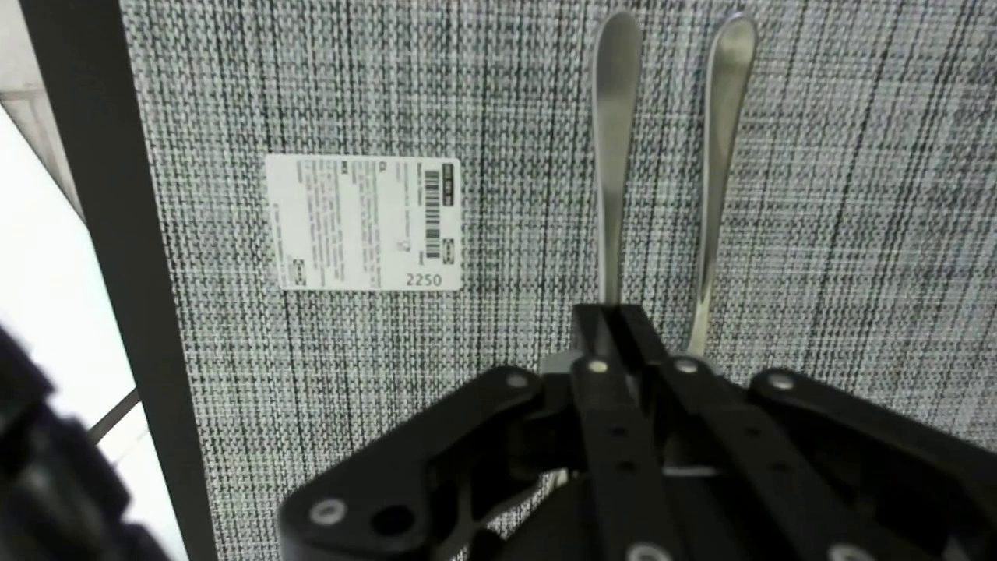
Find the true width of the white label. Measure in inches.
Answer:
Something like 2.4 in.
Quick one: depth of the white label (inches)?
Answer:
Estimated at 7.3 in.
